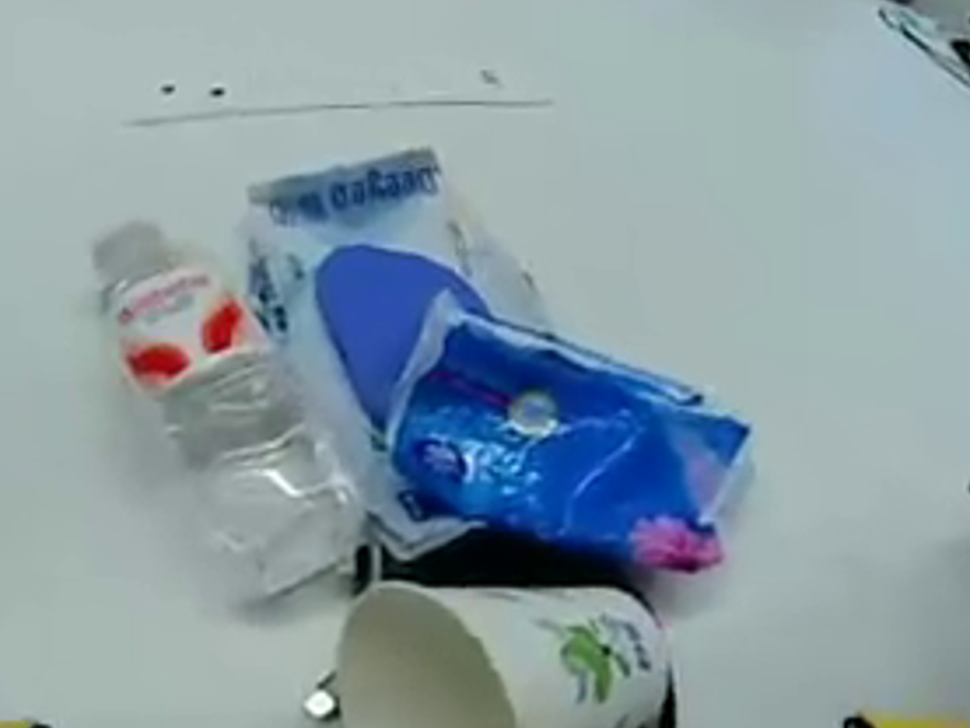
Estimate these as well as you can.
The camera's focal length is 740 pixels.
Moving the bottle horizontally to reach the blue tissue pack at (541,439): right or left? right
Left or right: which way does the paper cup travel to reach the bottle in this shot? left
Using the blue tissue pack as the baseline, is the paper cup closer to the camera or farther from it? closer
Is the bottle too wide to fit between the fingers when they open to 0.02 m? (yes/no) yes
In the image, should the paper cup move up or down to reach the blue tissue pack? up
